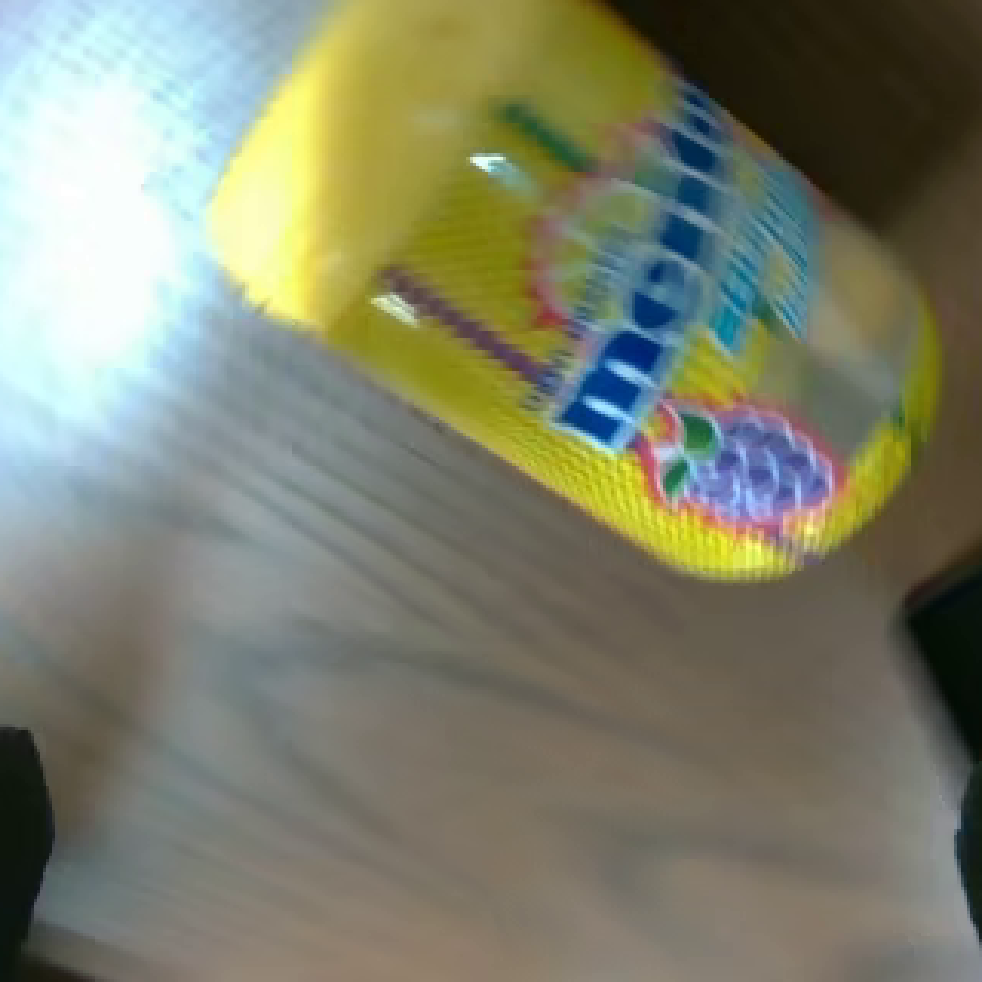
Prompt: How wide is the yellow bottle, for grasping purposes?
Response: 5.1 centimeters

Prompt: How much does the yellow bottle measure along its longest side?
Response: 9.0 centimeters

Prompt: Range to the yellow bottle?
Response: 10.9 centimeters

